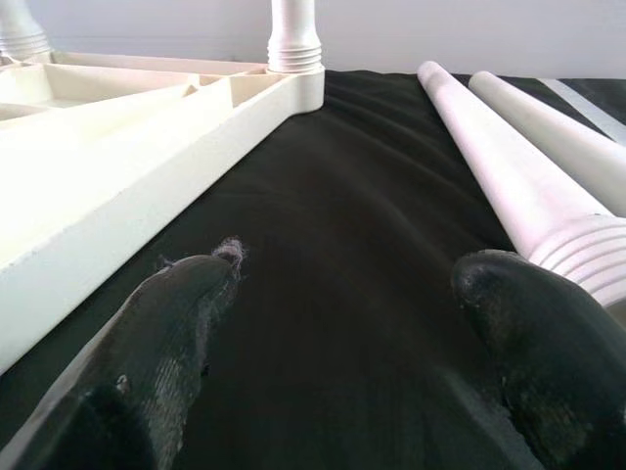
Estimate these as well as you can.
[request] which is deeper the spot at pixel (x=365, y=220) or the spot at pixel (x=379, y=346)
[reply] spot at pixel (x=365, y=220)
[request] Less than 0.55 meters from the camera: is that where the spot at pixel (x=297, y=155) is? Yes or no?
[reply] yes
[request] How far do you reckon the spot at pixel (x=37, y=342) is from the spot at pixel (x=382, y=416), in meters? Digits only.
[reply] 0.135
